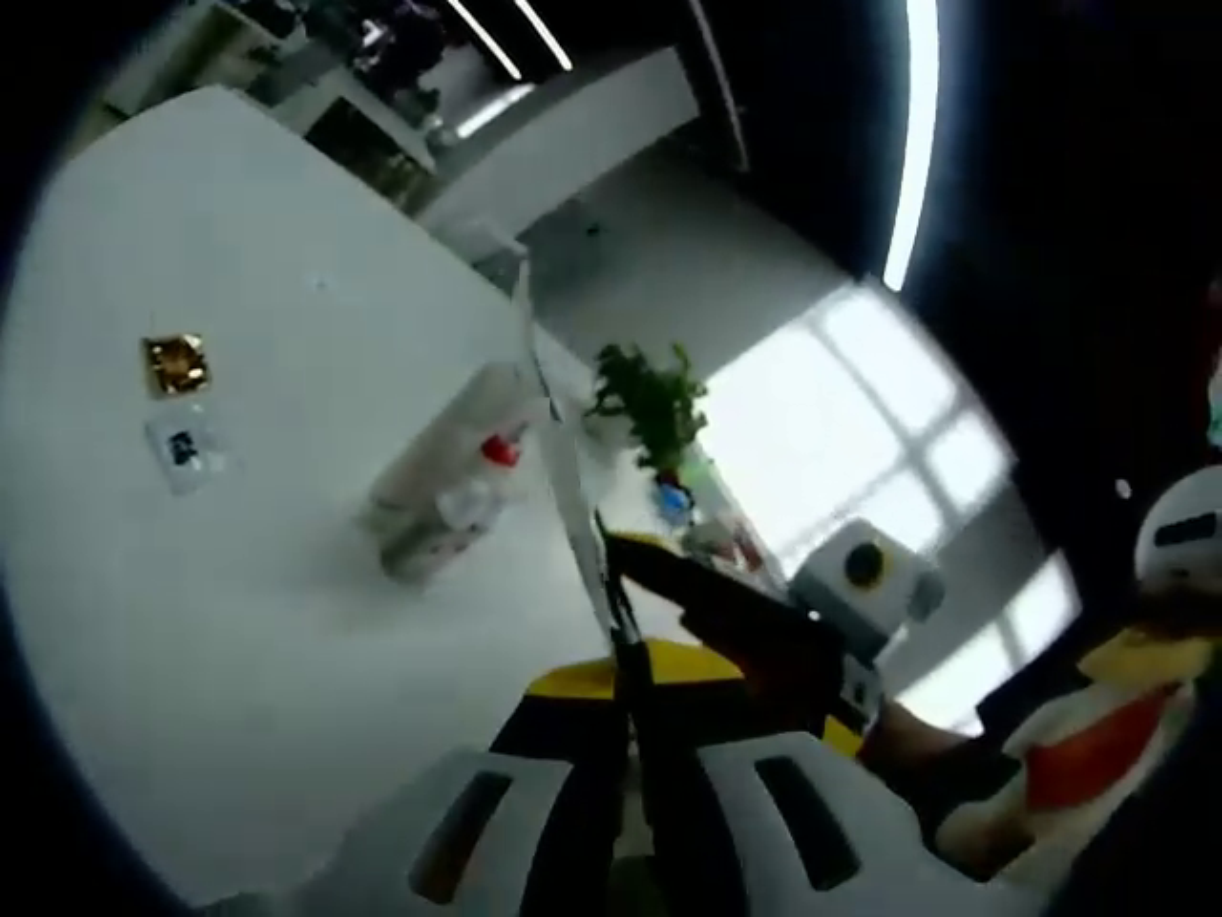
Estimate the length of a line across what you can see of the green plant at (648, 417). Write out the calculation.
Physical size ≈ 29.9 cm
Edges: (648, 360), (648, 467)
Apparent size = 467 - 360 = 107 px
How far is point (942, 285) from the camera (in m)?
1.93
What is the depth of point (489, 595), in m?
0.38
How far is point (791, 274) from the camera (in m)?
2.57
